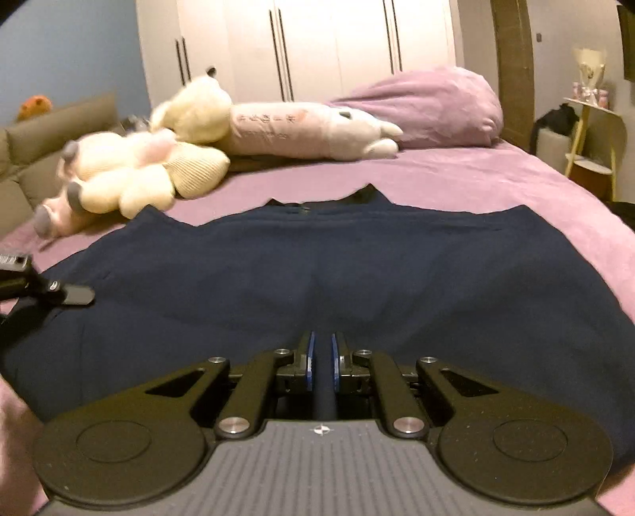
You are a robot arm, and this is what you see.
Is the long pink plush set back farther from the camera than the spot at x=430, y=43?
no
Locate a purple pillow and estimate the distance from the camera (cm).
x=432, y=107, 68.1 cm
What distance separates the yellow plush toy near x=147, y=170 from the camera?
63.1 cm
